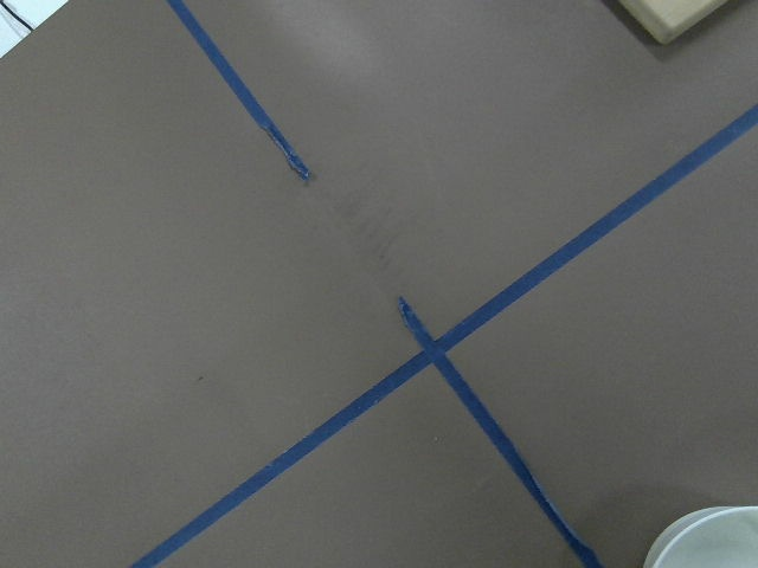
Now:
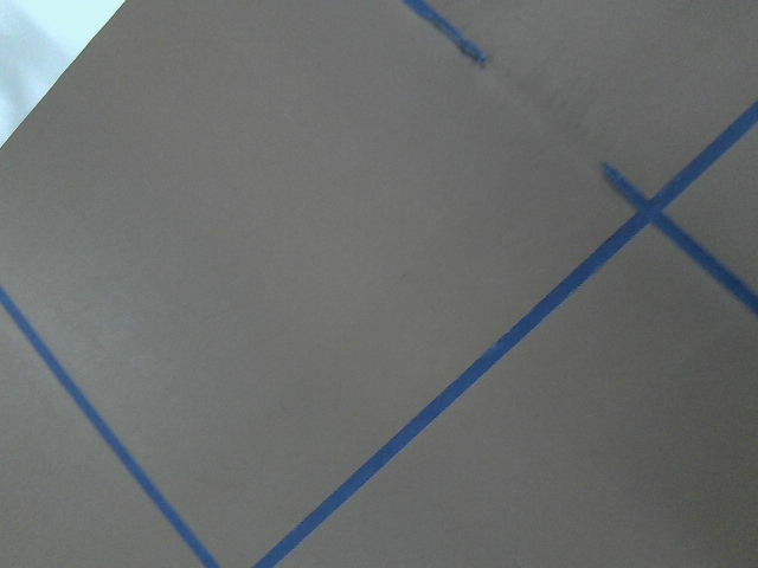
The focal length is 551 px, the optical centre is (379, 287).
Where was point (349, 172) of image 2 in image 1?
[168, 263]
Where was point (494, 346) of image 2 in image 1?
[270, 461]
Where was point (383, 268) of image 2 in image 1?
[181, 364]
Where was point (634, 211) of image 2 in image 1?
[420, 348]
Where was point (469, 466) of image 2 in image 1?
out of view
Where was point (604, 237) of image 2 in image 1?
[389, 370]
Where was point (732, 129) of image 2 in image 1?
[521, 285]
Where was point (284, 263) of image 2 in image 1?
[92, 343]
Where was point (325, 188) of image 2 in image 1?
[142, 275]
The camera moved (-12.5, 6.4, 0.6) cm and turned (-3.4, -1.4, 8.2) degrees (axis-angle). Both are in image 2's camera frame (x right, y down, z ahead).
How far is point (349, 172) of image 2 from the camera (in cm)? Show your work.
In image 1: (168, 263)
Lens distortion: small
With the camera's turn undone = (168, 263) rotated by (3.4, 1.4, -8.2) degrees = (179, 260)
Shift in x = 179 − 349 = -170 px
Pixels from centre = 179 − 379 = -200 px
Depth = (focal length × move right − pixels from centre × move ahead) / shift = (551 × (-12.5) − (-200) × 0.6) / (-170) = (-6887.5 − (-120)) / (-170) = -6767.5 / (-170) = 39.8 cm
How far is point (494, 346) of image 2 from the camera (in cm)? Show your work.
In image 1: (270, 461)
Lens distortion: small
With the camera's turn undone = (270, 461) rotated by (3.4, 1.4, -8.2) degrees = (309, 438)
Shift in x = 309 − 494 = -185 px
Pixels from centre = 309 − 379 = -70 px
Depth = (focal length × move right − pixels from centre × move ahead) / shift = (551 × (-12.5) − (-70) × 0.6) / (-185) = (-6887.5 − (-42)) / (-185) = -6845.5 / (-185) = 37.0 cm
